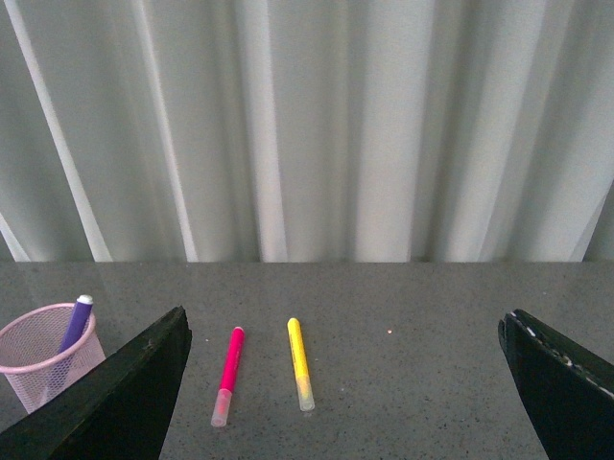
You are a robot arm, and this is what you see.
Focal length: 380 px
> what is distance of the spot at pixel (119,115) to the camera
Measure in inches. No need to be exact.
23 in
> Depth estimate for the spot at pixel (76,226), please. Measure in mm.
685 mm
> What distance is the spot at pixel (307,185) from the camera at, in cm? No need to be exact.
60 cm
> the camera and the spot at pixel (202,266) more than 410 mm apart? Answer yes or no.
yes
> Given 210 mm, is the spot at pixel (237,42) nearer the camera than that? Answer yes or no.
no
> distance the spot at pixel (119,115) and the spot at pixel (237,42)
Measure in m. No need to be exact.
0.21 m
